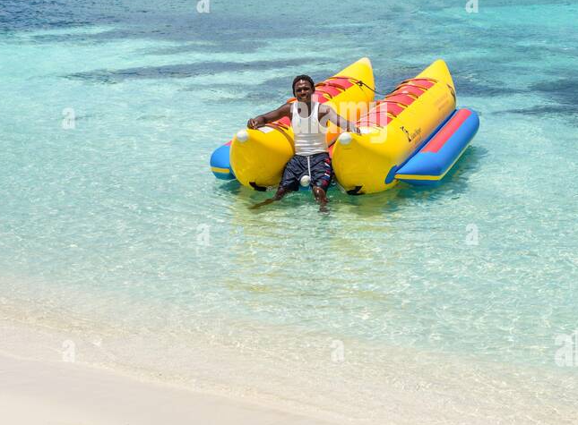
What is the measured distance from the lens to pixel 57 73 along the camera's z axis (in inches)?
654

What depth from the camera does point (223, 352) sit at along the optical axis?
634cm

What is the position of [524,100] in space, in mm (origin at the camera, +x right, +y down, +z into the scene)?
(3704, -1758, 14173)

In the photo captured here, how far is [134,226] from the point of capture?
888 cm

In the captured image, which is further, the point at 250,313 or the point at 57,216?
the point at 57,216

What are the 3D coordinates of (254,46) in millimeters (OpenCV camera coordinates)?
(-746, -3540, 19478)

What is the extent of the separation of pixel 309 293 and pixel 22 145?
235 inches

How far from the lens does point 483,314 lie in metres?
6.88

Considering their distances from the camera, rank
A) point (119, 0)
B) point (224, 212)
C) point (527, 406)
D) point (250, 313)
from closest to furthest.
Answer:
1. point (527, 406)
2. point (250, 313)
3. point (224, 212)
4. point (119, 0)

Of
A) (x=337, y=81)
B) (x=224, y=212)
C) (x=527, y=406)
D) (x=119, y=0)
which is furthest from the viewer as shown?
(x=119, y=0)

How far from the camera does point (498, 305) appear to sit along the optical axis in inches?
276

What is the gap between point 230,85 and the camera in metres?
15.4

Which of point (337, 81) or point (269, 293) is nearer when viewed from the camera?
point (269, 293)

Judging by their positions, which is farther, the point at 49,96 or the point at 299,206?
the point at 49,96

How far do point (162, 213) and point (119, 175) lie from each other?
4.79 feet

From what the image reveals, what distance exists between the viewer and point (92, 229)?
8816 mm

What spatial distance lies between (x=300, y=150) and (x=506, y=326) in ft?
11.0

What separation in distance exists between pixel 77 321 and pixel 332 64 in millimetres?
10947

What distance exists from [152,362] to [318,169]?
3.58 metres

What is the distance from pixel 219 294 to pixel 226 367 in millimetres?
1249

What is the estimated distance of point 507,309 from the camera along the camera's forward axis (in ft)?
22.8

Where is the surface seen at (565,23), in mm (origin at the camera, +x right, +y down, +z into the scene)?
(6971, -4756, 22546)

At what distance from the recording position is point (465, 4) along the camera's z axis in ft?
87.2
